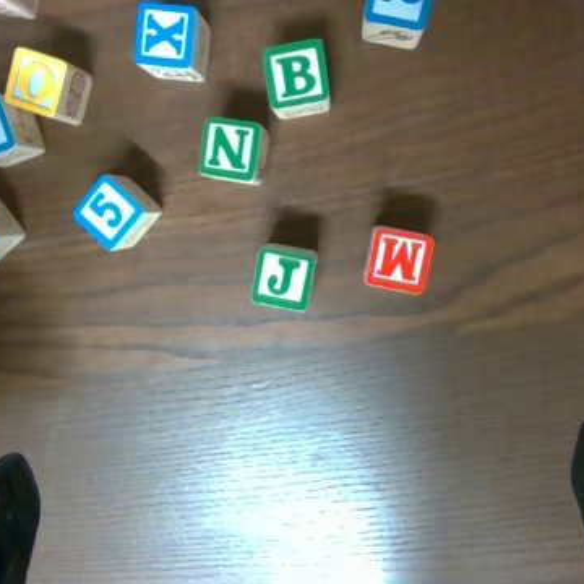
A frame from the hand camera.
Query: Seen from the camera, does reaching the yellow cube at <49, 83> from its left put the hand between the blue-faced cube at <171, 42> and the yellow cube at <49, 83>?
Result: no
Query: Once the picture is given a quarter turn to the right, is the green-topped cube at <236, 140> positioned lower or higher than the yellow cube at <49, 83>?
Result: lower
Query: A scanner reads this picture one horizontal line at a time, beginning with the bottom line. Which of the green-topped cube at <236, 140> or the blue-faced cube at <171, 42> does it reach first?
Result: the green-topped cube
